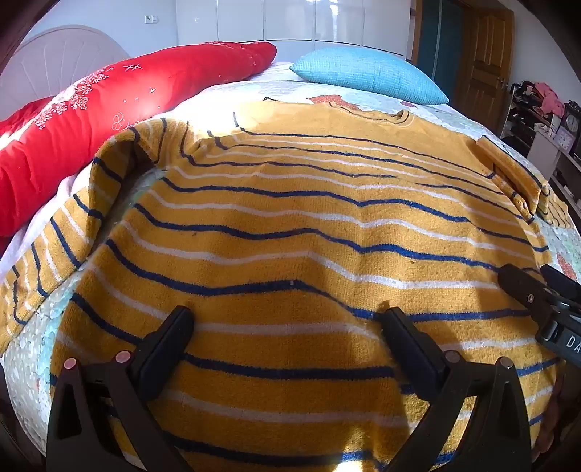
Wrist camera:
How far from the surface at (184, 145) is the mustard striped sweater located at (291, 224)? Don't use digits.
one hundred sixty-one millimetres

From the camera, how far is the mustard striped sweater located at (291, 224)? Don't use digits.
one hundred thirty-five millimetres

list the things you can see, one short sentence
A striped top, a red pillow, a light blue pillow, a patterned bedsheet, a wooden door and black gripper parts.

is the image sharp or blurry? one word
Sharp

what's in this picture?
A mustard long-sleeved top with navy and pale stripes is spread out on a bed, with black gripper fingers in the foreground.

